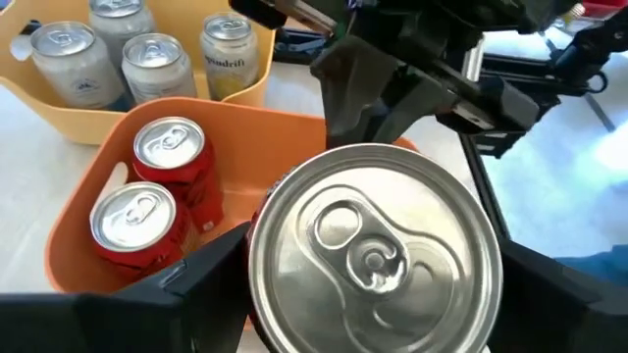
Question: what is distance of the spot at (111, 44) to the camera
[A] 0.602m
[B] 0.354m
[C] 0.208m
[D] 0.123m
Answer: [B]

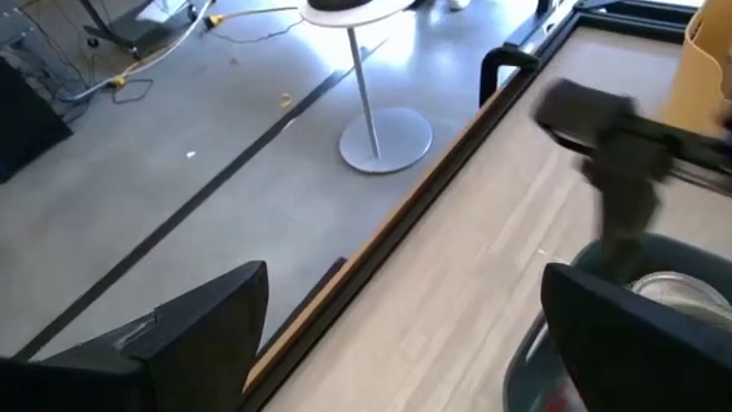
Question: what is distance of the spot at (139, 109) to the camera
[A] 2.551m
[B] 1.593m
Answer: [A]

